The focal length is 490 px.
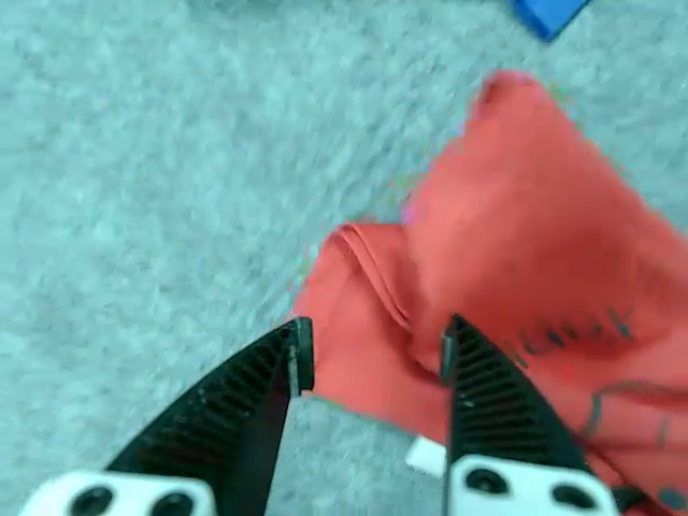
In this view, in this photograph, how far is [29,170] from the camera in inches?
7.44

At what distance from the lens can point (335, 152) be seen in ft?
0.624

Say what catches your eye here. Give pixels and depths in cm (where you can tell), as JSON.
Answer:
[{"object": "red shirt", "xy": [515, 248]}, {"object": "white tag", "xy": [429, 458], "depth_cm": 19.4}]

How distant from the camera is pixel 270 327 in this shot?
19.3 centimetres

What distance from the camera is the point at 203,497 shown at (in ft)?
0.233

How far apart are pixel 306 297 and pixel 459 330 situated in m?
0.077

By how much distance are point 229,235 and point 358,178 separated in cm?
5.5

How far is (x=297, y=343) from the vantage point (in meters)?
0.124

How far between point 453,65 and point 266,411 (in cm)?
15.2

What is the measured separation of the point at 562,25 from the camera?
0.640ft

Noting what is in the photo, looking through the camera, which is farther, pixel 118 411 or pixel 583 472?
pixel 118 411

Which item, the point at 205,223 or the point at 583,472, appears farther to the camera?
the point at 205,223

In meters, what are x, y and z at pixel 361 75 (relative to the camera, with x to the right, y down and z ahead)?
(0.012, -0.069, 0.190)

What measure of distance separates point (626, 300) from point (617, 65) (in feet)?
0.318

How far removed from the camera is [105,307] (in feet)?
0.627

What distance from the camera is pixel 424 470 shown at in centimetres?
19.5

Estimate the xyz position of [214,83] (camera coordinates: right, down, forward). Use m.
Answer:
(-0.045, -0.066, 0.189)

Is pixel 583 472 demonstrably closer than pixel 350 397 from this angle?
Yes
